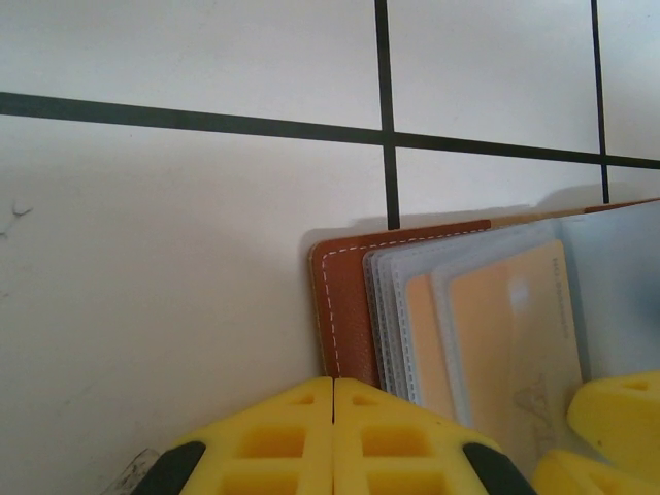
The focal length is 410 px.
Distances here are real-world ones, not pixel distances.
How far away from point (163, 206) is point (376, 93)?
2.39 inches

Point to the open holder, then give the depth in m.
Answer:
(345, 309), 0.092 m

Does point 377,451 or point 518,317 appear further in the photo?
point 518,317

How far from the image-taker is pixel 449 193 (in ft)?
0.381

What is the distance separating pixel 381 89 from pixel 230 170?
4.7cm

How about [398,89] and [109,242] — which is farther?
[398,89]

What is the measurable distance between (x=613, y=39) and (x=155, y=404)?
0.656 ft

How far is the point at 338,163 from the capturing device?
0.327 ft

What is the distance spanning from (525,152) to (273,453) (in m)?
0.117

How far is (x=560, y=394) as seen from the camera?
114mm

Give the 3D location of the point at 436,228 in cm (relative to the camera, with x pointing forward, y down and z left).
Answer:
(10.8, -0.6, -2.9)

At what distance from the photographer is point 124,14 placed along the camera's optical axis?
0.079 meters

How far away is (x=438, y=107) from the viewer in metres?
0.115

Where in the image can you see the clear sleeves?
[397, 309]

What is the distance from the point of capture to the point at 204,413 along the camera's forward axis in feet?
0.273

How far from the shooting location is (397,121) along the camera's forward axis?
0.108m

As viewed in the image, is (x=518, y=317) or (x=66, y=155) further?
(x=518, y=317)

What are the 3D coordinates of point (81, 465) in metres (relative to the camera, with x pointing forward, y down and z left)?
(0.073, 0.039, 0.045)

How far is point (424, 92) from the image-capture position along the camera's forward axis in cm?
11.3
